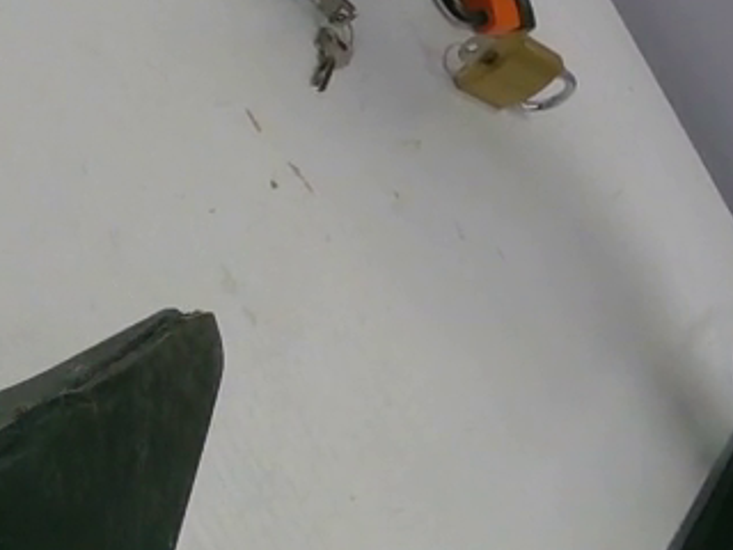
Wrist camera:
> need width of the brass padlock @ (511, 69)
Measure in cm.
Just about 6.5 centimetres.
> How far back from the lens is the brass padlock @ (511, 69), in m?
Its depth is about 0.487 metres.
